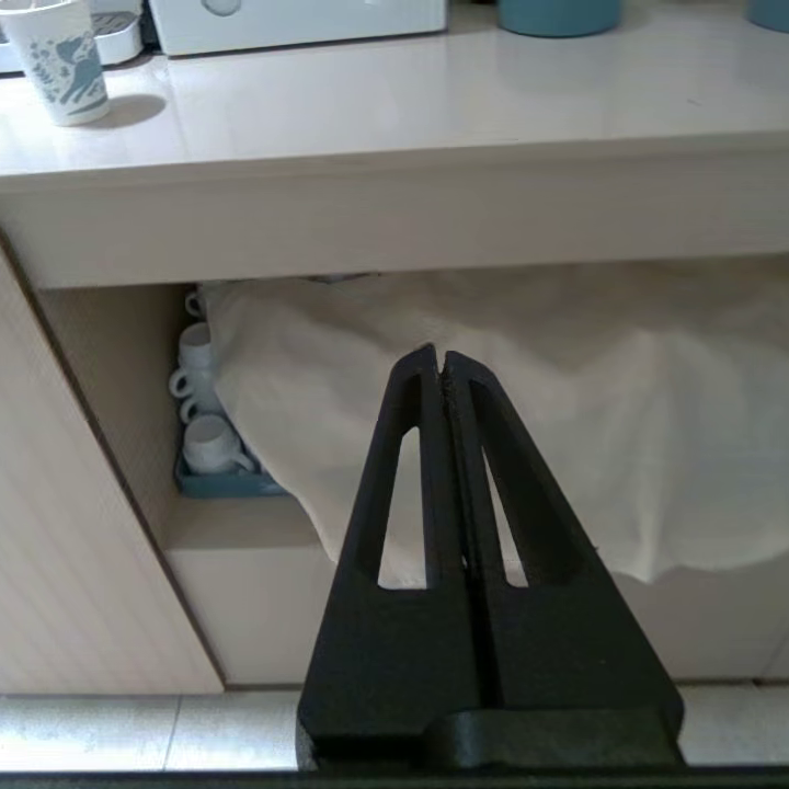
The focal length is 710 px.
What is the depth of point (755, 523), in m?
0.822
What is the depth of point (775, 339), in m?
0.793
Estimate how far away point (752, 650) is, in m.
1.001
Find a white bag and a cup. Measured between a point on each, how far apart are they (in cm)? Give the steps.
White bag: at (648, 357), depth ≈ 76.8 cm
Cup: at (215, 456), depth ≈ 90.1 cm
Offset across the image ≈ 51.0 cm
Depth offset = 90.1 - 76.8 = 13.3 cm
Distance = sqrt(offset across the image^2 + depth offset^2) = sqrt(51.0^2 + 13.3^2) = 52.7 cm
